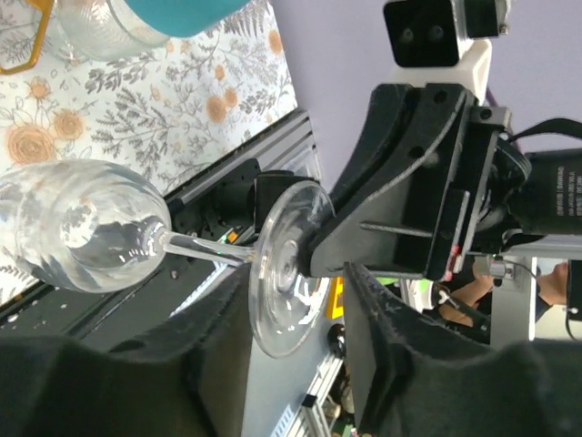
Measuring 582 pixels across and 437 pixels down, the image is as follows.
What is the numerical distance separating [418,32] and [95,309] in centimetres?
39.6

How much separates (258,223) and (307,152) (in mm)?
340

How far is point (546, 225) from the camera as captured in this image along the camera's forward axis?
23.9cm

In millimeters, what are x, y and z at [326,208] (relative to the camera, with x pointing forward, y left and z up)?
(173, -16, 4)

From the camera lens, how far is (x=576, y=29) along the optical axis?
1.770 ft

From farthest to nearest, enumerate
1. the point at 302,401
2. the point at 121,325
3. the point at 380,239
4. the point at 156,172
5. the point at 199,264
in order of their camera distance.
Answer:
the point at 302,401 > the point at 199,264 > the point at 156,172 > the point at 121,325 > the point at 380,239

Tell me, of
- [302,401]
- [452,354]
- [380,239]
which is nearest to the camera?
[452,354]

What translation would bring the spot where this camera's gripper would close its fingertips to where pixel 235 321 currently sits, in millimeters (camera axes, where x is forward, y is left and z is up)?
(-54, 19, -5)

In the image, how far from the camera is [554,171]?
231mm

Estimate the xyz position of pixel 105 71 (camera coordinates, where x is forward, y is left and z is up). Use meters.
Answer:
(0.428, 0.198, 0.158)

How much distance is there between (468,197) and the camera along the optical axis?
0.200m

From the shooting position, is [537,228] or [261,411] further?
[261,411]

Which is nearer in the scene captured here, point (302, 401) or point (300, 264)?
point (300, 264)

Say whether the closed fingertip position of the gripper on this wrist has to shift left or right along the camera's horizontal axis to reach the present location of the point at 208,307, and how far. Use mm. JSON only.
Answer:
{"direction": "left", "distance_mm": 25}

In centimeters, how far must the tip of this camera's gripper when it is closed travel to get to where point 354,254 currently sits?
4.0

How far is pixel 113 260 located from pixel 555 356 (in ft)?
0.606

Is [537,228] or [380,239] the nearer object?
[380,239]

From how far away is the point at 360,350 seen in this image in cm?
10.2

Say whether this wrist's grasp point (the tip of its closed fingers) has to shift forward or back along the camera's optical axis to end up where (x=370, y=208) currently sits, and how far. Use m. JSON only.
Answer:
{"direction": "forward", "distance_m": 0.033}

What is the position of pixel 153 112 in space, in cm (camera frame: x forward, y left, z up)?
(48.1, 16.6, 12.8)

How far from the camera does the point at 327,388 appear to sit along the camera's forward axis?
887 millimetres

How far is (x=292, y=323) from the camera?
152 millimetres

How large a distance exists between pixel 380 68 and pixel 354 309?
2.195ft

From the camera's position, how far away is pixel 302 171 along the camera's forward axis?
78.3 cm

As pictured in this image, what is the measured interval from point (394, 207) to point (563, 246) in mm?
716

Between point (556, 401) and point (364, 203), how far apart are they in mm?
148

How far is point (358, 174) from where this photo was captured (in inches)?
7.49
